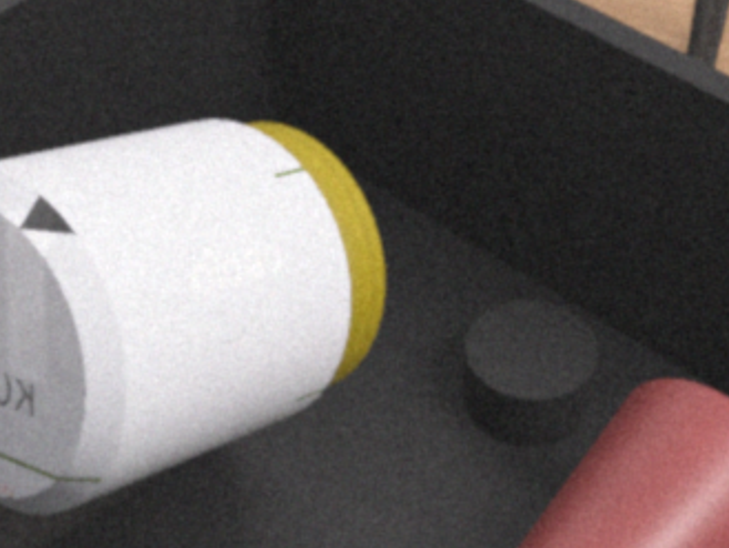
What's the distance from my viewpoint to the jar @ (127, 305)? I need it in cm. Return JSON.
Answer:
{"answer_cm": 37}
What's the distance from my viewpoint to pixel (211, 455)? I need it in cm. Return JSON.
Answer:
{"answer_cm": 55}
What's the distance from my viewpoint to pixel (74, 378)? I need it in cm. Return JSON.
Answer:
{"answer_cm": 37}
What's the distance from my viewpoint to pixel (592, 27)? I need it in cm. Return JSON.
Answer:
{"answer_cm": 52}
